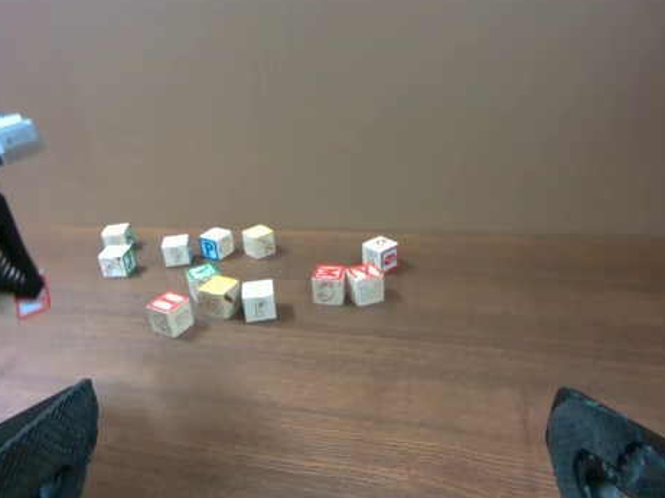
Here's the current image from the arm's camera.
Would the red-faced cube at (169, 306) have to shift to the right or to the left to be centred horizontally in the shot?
right

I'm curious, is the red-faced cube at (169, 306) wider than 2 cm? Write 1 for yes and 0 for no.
1

